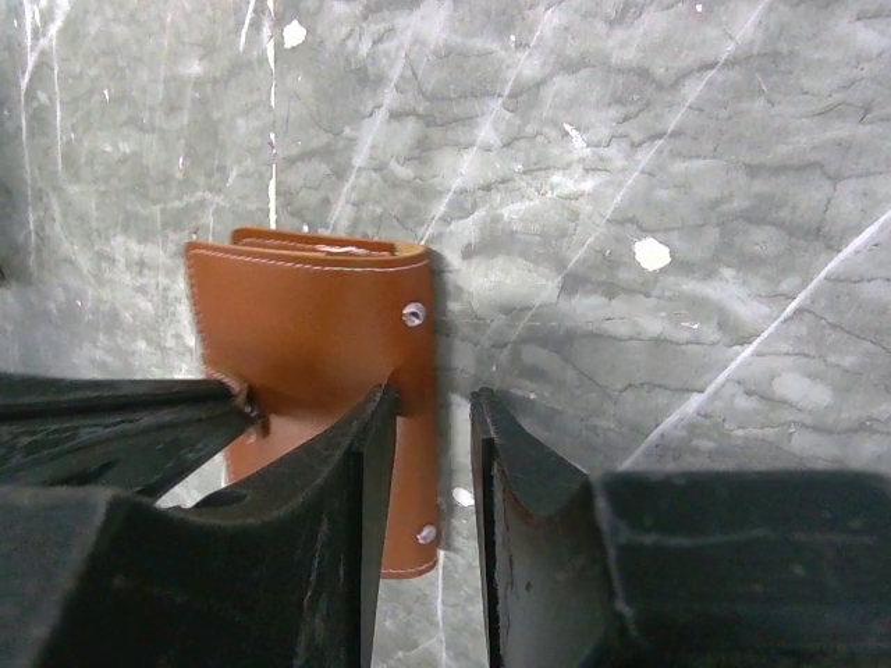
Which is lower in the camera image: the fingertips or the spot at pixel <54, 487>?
the spot at pixel <54, 487>

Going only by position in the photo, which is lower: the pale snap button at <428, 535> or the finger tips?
the pale snap button at <428, 535>

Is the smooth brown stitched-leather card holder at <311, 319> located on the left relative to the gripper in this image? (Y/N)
Y

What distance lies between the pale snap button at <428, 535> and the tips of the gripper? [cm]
5.0

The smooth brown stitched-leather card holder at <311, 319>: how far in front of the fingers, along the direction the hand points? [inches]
0.6

